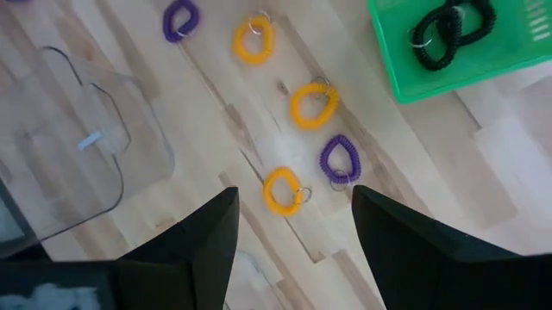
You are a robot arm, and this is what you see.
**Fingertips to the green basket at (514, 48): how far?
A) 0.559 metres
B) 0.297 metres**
B)

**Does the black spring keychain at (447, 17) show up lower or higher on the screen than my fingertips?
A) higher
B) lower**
A)

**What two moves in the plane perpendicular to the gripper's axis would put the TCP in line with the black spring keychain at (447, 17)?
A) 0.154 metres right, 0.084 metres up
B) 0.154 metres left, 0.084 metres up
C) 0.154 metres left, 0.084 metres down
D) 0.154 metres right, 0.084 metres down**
A)

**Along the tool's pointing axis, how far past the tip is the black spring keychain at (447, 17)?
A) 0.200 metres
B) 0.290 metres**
A)

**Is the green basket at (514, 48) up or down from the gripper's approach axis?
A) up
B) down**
A)

